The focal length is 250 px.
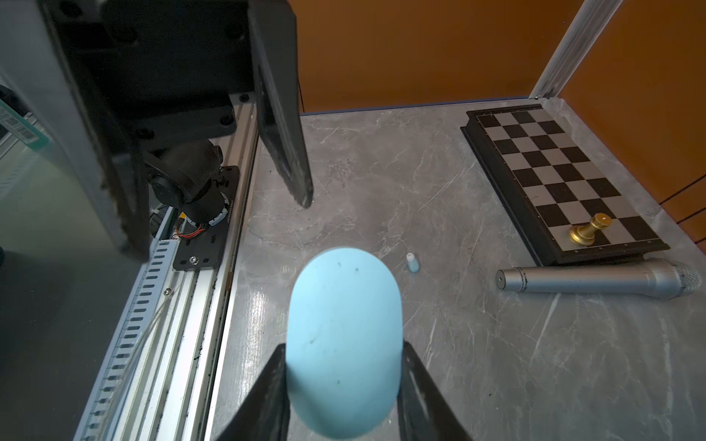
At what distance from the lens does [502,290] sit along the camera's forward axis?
348mm

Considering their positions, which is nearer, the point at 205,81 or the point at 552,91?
the point at 205,81

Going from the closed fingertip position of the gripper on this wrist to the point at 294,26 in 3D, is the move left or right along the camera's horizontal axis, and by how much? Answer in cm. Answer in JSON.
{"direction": "left", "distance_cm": 2.1}

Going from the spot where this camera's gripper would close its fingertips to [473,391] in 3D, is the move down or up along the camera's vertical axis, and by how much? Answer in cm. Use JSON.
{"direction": "down", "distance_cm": 14.5}

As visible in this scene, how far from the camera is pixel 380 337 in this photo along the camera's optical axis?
3.25 inches

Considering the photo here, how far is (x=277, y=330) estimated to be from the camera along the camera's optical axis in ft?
1.087

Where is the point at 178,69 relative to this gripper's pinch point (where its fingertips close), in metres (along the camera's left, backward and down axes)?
(0.077, -0.021, -0.113)

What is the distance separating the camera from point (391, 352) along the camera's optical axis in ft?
0.271

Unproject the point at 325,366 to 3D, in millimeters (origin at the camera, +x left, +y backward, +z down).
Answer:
(6, -79, 46)

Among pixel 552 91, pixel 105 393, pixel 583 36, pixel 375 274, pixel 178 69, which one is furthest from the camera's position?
pixel 552 91

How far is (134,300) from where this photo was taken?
1.177 ft

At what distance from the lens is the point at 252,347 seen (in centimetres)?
32.1

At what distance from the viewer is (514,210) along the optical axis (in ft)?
1.332

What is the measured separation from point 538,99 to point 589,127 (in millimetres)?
120

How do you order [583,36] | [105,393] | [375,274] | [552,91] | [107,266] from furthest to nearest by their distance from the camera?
[552,91] → [583,36] → [107,266] → [105,393] → [375,274]

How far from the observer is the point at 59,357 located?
32.1 centimetres

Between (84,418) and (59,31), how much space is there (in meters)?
0.404

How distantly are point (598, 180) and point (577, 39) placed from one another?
0.347 m

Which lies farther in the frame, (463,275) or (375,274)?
(463,275)

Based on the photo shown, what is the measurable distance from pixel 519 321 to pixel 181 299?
46.8 cm

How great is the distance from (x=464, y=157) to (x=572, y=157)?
17.1 cm

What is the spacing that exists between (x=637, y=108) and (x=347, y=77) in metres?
0.568

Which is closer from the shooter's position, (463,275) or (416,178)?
(463,275)

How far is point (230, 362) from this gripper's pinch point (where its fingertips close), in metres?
0.290

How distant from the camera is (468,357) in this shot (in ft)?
1.007

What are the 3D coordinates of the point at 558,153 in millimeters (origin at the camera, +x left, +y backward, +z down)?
(-379, -437, -99)

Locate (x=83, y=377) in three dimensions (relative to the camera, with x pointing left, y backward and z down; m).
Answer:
(0.327, -0.308, 0.194)
